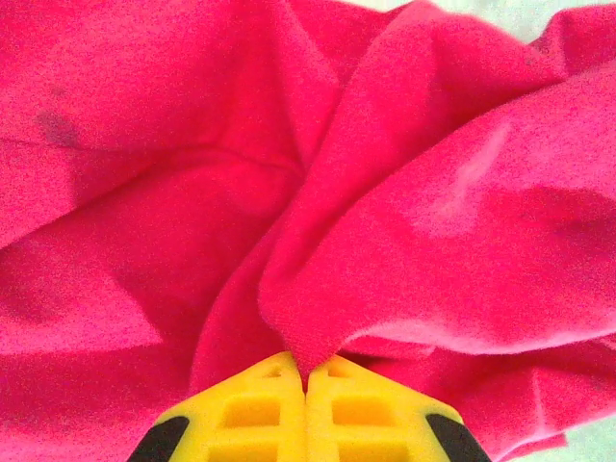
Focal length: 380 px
1. Where along the depth axis is the spot at (257, 125), counting from the camera, in metres? No need to be exact. Leave out the unit.
0.14
2. Between the spot at (34, 202) and the spot at (331, 35), which is further from where the shot was taken?
spot at (331, 35)
3. What's the camera's distance to the spot at (84, 104), in metres? No need to be exact. Leave out the unit.
0.12
4. Please determine how far apart the spot at (34, 202) and the spot at (257, 125) are. (Unit: metres) No need to be exact. Leave out the unit.
0.08
5. Looking at this photo, what's the depth of the spot at (83, 43), in metres? No need to be exact. Leave out the unit.
0.12
